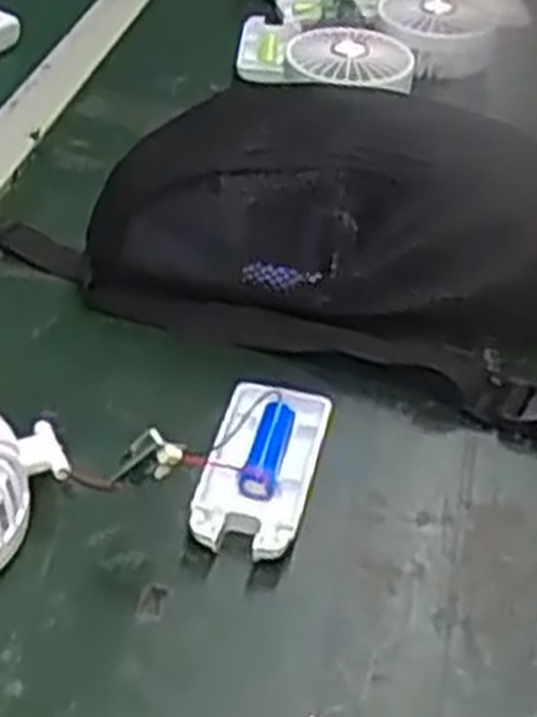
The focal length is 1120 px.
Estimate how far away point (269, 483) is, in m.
0.486
